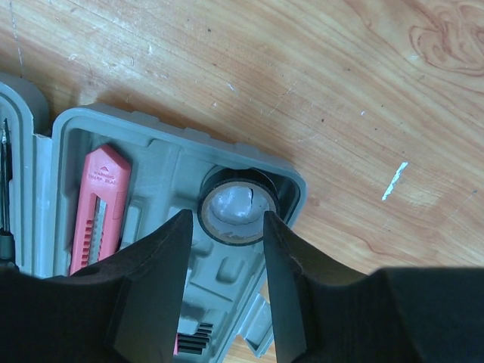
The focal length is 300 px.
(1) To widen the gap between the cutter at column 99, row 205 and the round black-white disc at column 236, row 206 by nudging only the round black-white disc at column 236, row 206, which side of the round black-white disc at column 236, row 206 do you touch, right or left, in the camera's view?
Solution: left
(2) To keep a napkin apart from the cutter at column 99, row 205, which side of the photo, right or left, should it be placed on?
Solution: right
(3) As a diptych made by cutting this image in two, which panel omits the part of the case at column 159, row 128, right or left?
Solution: right
